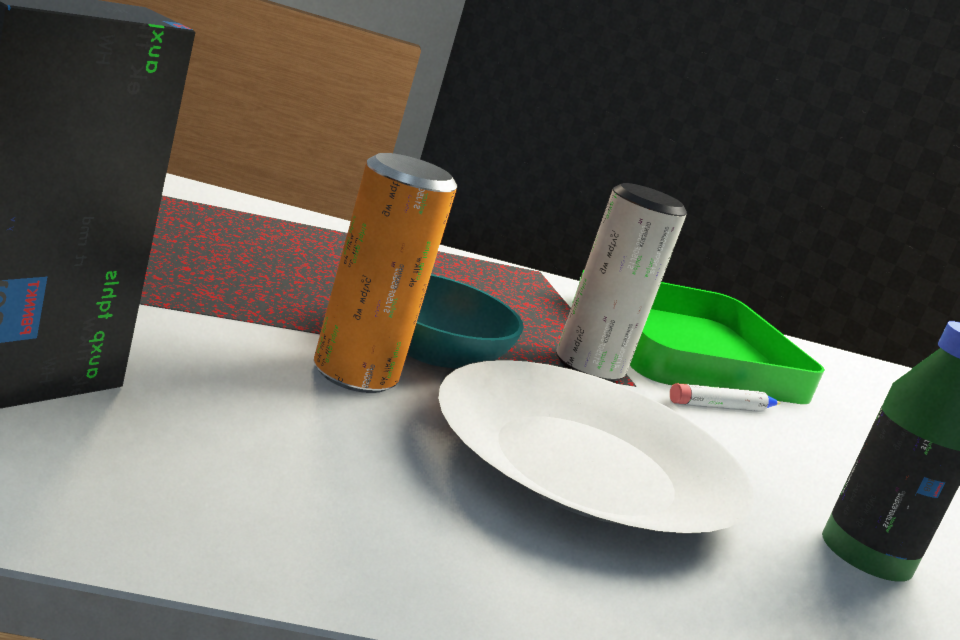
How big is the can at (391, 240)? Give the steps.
True span ~ 13.8 cm
Opposite edges: (350, 389), (415, 159)
Span in pixels = sqrt((415 - 350)**2 + (389 - 159)**2) = 239 px
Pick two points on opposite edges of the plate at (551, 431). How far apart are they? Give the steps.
True span ~ 18.6 cm
Opposite edges: (440, 390), (751, 506)
Span in pixels = sqrt((751 - 440)**2 + (506 - 390)**2) = 332 px
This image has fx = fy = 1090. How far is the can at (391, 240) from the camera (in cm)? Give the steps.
Distance from the camera = focal length * true span / span in pixels = 1090 * 13.8 / 239 = 62.9 cm
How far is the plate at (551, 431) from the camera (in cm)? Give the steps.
Distance from the camera = focal length * true span / span in pixels = 1090 * 18.6 / 332 = 61.1 cm
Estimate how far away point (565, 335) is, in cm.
77.8
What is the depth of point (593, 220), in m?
3.48
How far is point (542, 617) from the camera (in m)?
0.49
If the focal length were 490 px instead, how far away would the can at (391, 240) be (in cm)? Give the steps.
Distance from the camera = focal length * true span / span in pixels = 490 * 13.8 / 239 = 28.3 cm
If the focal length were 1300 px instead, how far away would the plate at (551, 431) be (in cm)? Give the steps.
Distance from the camera = focal length * true span / span in pixels = 1300 * 18.6 / 332 = 72.8 cm
